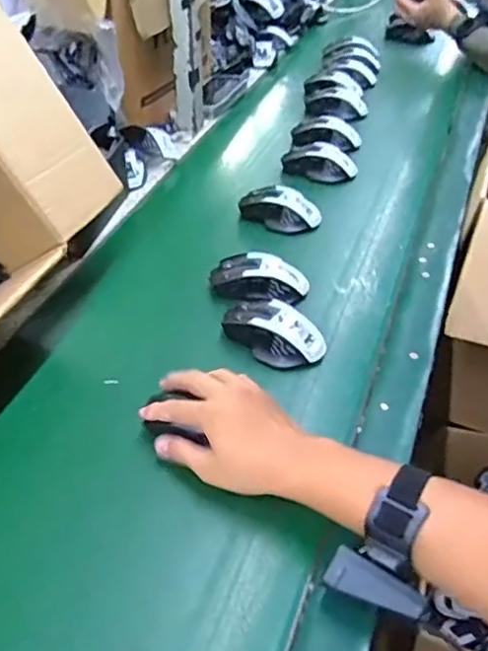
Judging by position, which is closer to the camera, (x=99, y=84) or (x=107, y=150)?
(x=107, y=150)

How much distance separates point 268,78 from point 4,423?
108.2 cm

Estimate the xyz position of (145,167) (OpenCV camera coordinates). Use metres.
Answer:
(-0.161, -0.251, 0.957)

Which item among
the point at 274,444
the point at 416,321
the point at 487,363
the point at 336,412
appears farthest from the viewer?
the point at 487,363

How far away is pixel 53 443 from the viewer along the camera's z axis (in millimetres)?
553

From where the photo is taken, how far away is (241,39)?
1.30 metres

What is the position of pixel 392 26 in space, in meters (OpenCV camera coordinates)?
(0.342, -0.693, 1.484)

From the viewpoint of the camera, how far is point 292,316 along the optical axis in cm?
64.2

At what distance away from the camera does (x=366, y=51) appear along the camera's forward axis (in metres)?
1.33

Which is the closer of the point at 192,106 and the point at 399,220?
the point at 399,220

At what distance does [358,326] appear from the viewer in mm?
681

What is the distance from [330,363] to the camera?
2.099 feet

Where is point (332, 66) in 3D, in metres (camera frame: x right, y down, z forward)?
(0.174, -0.517, 1.260)

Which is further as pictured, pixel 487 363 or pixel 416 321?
pixel 487 363

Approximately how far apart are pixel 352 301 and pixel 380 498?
33.0 cm

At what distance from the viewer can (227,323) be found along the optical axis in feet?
2.15

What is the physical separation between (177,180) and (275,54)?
50.1 cm

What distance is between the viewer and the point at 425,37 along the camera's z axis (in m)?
1.42

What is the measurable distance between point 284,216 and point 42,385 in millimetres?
413

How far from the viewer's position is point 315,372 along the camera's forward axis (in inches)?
24.98

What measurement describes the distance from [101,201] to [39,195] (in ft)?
0.34

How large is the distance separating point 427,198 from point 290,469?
1.956ft

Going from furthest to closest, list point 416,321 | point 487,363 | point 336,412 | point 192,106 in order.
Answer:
point 192,106, point 487,363, point 416,321, point 336,412
